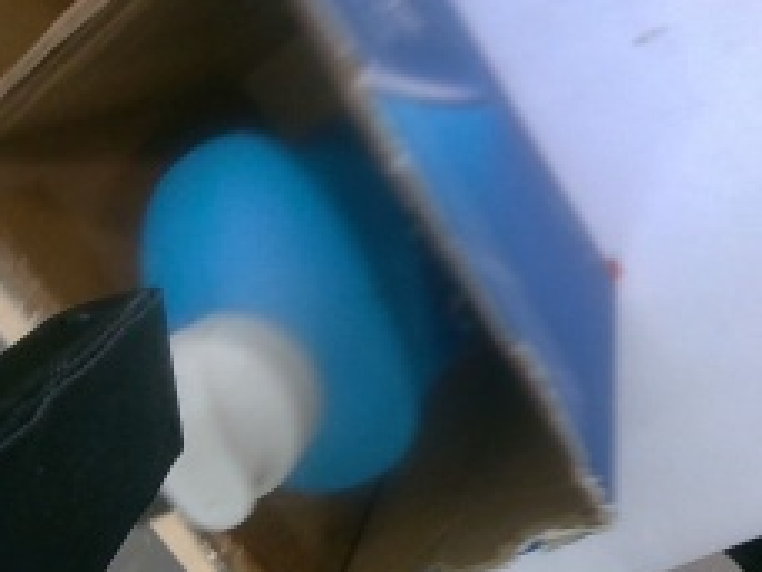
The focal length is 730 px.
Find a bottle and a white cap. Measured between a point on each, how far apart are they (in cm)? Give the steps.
Bottle: at (289, 265), depth ~ 14.7 cm
White cap: at (245, 369), depth ~ 12.5 cm
Difference across the image ~ 1.8 cm
Depth difference = 14.7 - 12.5 = 2.2 cm
Distance = sqrt(difference across the image**2 + depth difference**2) = sqrt(1.8**2 + 2.2**2) = 2.8 cm
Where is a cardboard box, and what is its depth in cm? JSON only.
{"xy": [25, 15], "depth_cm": 21.3}
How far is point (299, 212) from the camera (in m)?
0.151
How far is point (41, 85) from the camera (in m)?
0.156
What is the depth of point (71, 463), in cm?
7.1
